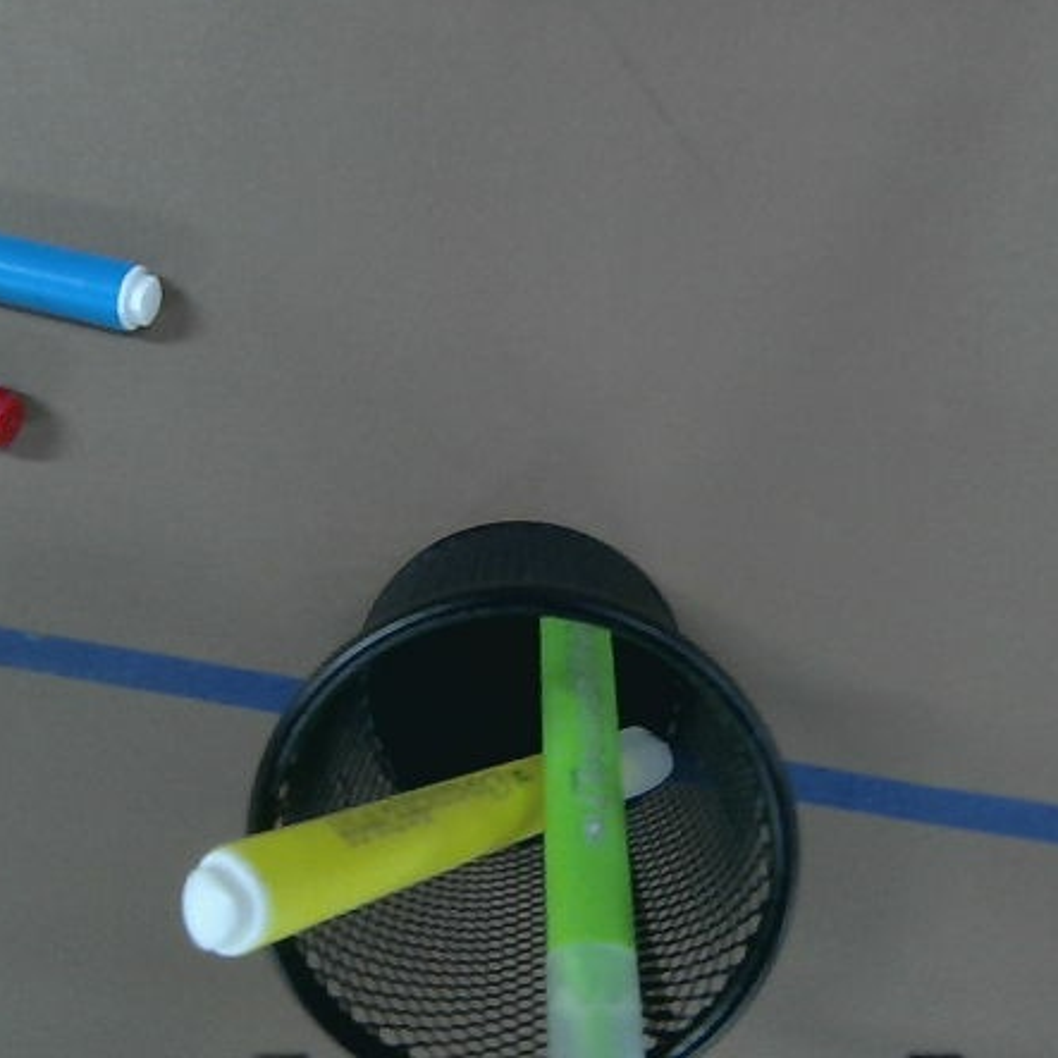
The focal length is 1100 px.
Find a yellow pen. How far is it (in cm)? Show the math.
Location: (273, 884)
Edges: (349, 808), (385, 895)
Apparent size = √((385 - 349)² + (895 - 808)²) = 94 px
True size ≈ 1.5 cm
Distance = focal length × true size / apparent size = 1100 × 1.5 / 94 = 17.6 cm
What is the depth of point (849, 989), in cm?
28.1
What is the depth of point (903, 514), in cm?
26.7
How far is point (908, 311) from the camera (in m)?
0.262
